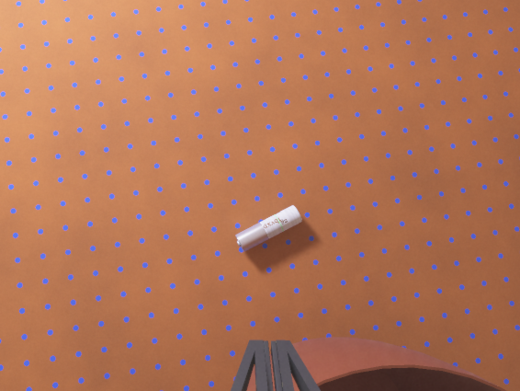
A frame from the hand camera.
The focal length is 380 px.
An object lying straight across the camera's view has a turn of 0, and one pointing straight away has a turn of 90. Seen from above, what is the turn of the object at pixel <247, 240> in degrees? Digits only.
27
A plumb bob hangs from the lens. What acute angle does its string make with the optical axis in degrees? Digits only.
9
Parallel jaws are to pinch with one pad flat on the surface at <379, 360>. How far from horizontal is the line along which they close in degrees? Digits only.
2
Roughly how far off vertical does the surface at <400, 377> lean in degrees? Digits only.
20
